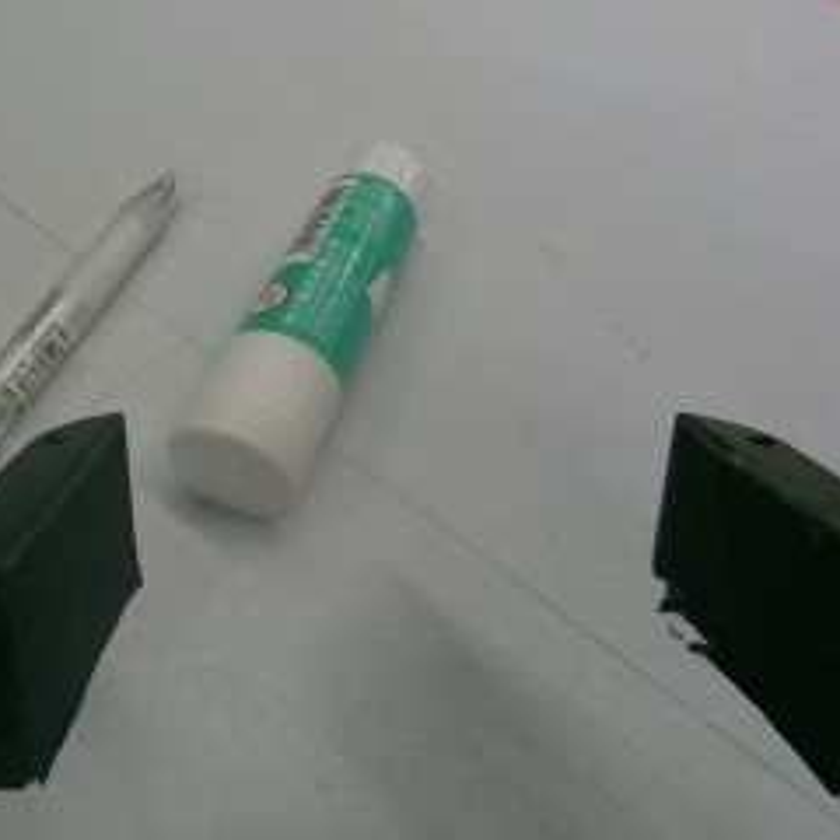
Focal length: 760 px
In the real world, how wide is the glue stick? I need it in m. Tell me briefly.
0.023m, roughly.

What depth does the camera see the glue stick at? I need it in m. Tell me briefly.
I'd say 0.134m.

